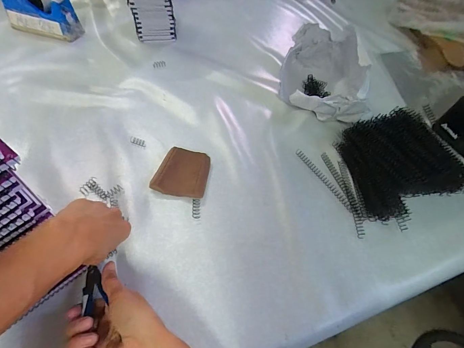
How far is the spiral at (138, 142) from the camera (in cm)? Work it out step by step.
Edge pixels: (130, 139), (146, 144)
True span ≈ 3.1 cm
Span in pixels = √((146 - 130)² + (144 - 139)²) = 17 px
Focal length ≈ 260 px
Distance from the camera = focal length × true span / span in pixels = 260 × 3.1 / 17 = 47.4 cm
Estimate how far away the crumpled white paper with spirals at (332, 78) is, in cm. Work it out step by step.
Edge pixels: (319, 25), (319, 120)
True span ≈ 19.6 cm
Span in pixels = 120 - 25 = 95 px
Distance from the camera = focal length × true span / span in pixels = 260 × 19.6 / 95 = 53.6 cm
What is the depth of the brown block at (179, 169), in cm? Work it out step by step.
Edge pixels: (152, 177), (205, 189)
True span ≈ 9.4 cm
Span in pixels = √((205 - 152)² + (189 - 177)²) = 54 px
Distance from the camera = focal length × true span / span in pixels = 260 × 9.4 / 54 = 45.3 cm
